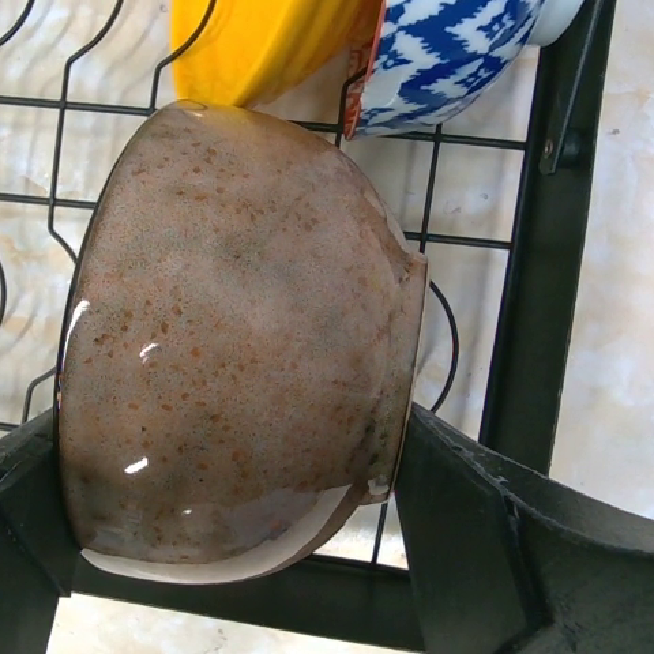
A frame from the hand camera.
Which way should the end effector shift to line up with the blue-and-white bowl at pixel (446, 55), left or right?
Right.

How far left/right must the TCP travel to sit in line with the yellow bowl at pixel (269, 41)? Give it in mm.
Right 8 millimeters.

Would you say the dish rack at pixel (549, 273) is left or right of the gripper?
Right.

how far do the fingers have to go forward to get to the yellow bowl at pixel (269, 41)
Give it in mm.
63 millimeters.

Give me the depth of the brown speckled bowl at pixel (243, 342). Give it in mm.
106 millimeters.

